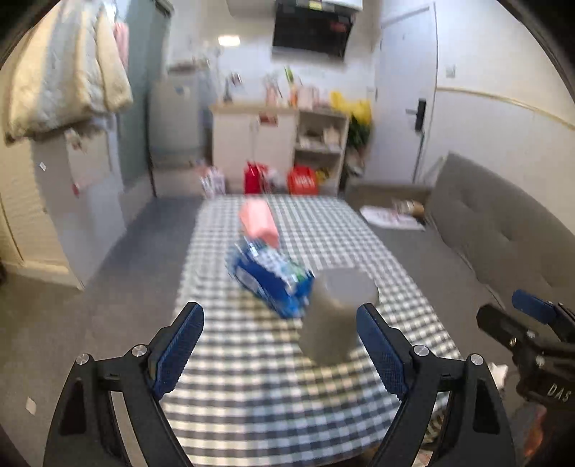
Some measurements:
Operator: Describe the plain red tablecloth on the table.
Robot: The tablecloth isn't plain red; it has a blue and white checked pattern.
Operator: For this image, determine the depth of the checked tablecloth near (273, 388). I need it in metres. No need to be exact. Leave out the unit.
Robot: 0.2
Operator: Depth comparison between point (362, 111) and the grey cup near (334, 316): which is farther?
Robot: point (362, 111)
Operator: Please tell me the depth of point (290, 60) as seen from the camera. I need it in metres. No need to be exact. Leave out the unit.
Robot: 1.6
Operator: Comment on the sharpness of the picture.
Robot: The picture is somewhat blurry, with the objects on the table and the background looking soft.
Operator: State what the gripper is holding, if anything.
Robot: The gripper isn't holding anything; its black jaws are open and empty.
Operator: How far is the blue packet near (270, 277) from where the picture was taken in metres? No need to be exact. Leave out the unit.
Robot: 0.3
